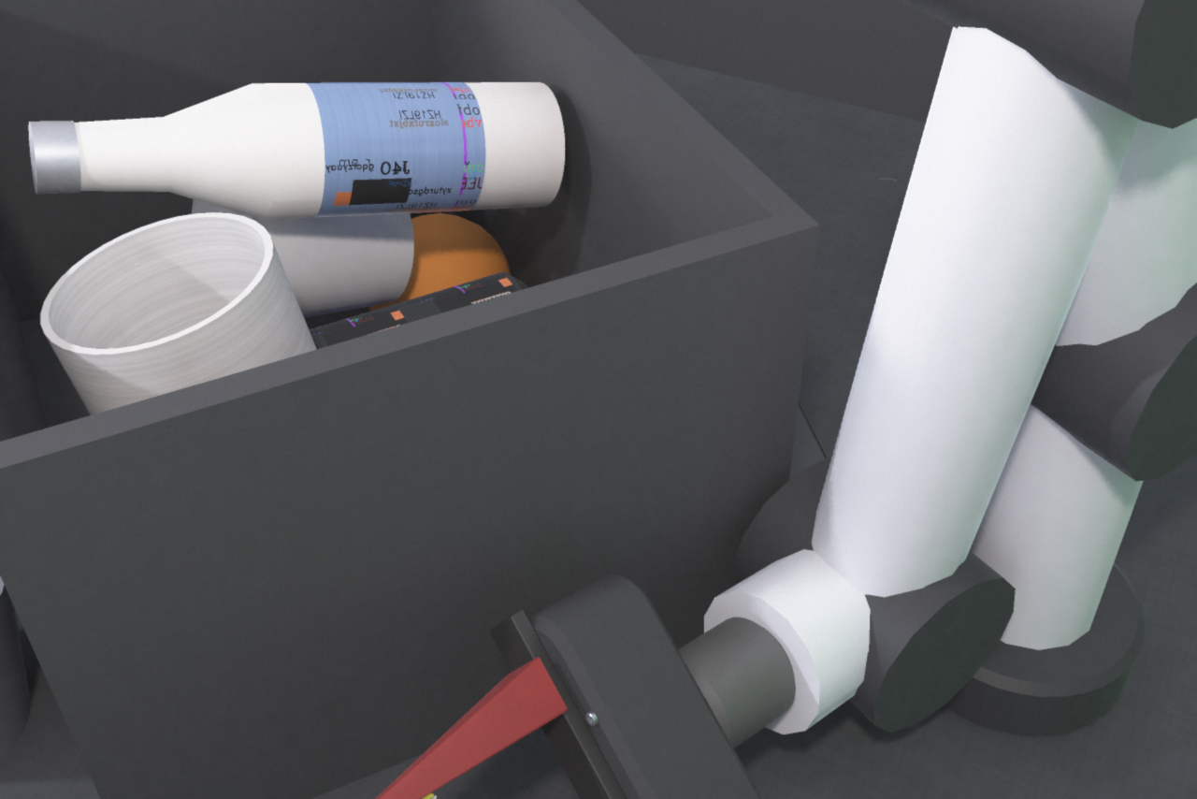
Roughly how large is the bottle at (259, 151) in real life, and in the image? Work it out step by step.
True size ~ 23.2 cm
Edges: (30, 153), (564, 149)
Size in pixels = sqrt((564 - 30)**2 + (153 - 149)**2) = 534 px
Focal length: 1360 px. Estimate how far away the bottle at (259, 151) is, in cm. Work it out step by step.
Depth = focal length * true size / size in pixels = 1360 * 23.2 / 534 = 59.1 cm
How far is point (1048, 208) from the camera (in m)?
0.40
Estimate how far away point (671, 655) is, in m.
0.49
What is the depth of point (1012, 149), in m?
0.39
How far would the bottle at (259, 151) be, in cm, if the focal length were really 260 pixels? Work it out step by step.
Depth = focal length * true size / size in pixels = 260 * 23.2 / 534 = 11.3 cm
